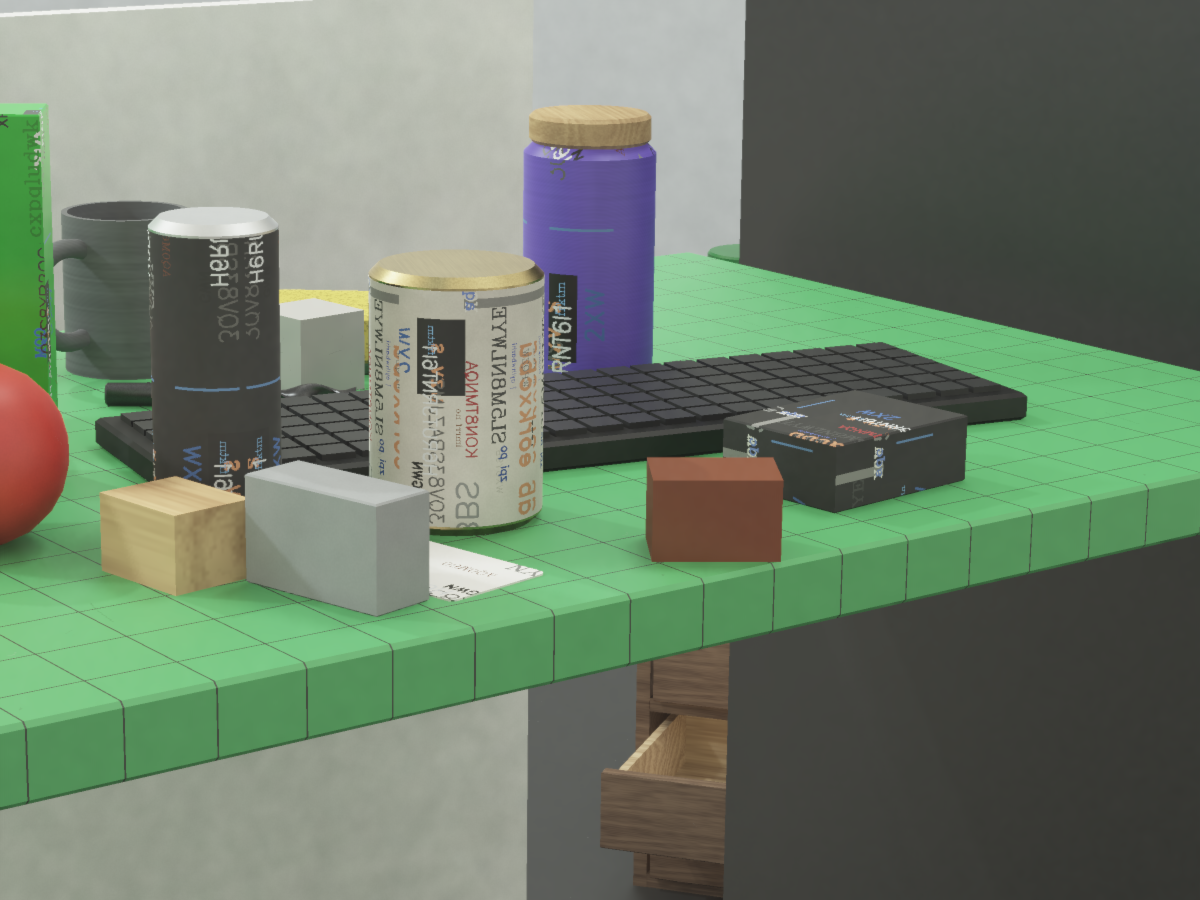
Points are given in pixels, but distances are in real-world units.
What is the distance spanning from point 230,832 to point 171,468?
0.834 metres

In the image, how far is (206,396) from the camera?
1.187m

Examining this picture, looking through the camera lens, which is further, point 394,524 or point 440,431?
point 440,431

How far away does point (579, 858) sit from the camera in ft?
9.396

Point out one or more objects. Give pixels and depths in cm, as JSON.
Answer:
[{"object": "can", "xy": [459, 385], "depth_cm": 120.6}, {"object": "box", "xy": [852, 448], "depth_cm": 126.9}]

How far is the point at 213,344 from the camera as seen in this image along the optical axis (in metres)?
1.182

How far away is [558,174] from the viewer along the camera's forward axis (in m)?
1.471

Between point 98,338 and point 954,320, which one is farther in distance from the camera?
point 954,320

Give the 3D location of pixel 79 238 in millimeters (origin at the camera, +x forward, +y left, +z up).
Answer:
(1494, 266, 108)

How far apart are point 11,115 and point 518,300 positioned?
23.5 cm

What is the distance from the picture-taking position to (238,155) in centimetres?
188.8

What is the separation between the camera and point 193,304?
1.178 meters

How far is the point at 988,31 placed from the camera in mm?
1725

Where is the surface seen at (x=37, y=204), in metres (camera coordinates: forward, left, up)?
(1.258, 0.242, 0.106)

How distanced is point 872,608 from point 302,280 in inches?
31.13

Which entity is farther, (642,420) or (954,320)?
(954,320)

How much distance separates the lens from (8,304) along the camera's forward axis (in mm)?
1267

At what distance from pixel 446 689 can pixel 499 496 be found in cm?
14.3
